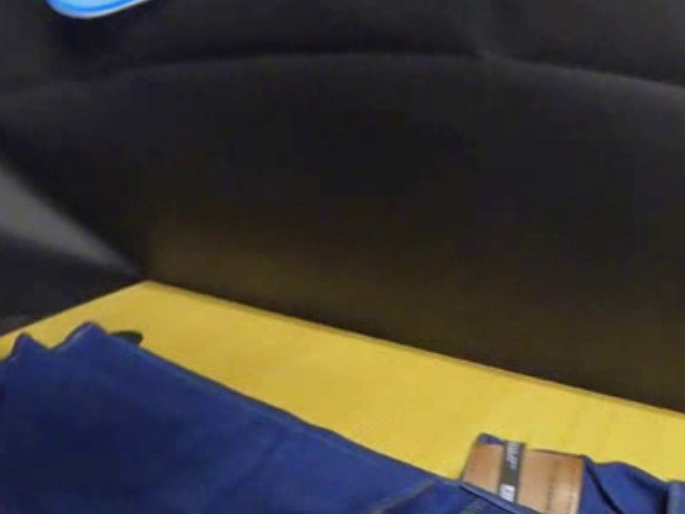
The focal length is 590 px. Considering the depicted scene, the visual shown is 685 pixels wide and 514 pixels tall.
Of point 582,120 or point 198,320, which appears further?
point 198,320

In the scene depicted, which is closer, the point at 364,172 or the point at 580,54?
the point at 580,54

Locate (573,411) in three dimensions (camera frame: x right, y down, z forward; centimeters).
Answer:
(16.0, 11.9, 35.9)

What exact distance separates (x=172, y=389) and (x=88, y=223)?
1.241 ft

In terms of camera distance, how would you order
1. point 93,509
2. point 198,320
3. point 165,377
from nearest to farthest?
point 93,509 → point 165,377 → point 198,320

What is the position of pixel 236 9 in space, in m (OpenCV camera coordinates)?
(-0.082, -0.206, 0.378)

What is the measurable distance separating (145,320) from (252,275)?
15.1cm

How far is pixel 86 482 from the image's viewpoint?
285 mm

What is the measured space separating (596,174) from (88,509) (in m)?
0.355

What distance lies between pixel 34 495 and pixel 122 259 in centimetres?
42.3

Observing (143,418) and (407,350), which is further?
(407,350)

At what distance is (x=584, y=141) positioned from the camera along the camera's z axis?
29.7 cm

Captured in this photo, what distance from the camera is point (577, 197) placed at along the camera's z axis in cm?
31.6

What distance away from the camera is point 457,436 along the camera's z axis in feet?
1.129

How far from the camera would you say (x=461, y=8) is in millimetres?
296

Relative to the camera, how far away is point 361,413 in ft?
1.257

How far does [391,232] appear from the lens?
415 mm

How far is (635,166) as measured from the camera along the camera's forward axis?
0.286 meters

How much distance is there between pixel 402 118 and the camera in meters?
0.357

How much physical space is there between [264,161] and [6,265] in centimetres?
49.2

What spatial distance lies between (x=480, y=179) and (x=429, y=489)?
0.712ft

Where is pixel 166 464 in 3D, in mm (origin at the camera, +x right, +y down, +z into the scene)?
(-104, 128, 295)

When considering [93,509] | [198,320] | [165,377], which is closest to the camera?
[93,509]
